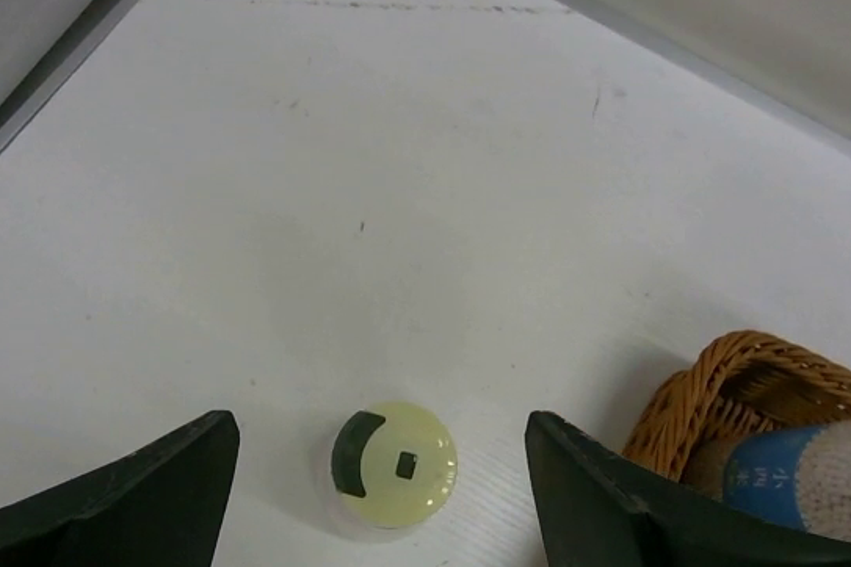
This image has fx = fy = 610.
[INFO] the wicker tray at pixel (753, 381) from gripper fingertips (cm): 26.1
